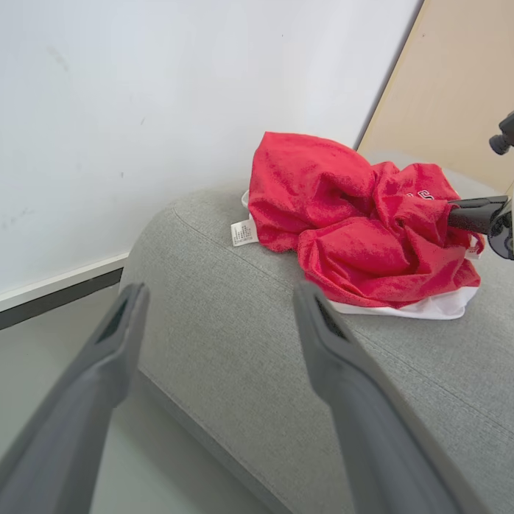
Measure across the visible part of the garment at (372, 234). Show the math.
Physical span ≈ 20.9 cm
Edges: (248, 205), (464, 256)
Span in pixels = √((464 − 248)² + (256 − 205)²) = 222 px
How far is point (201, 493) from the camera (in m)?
0.480
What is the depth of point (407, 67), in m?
1.254
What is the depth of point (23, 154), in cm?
49.8
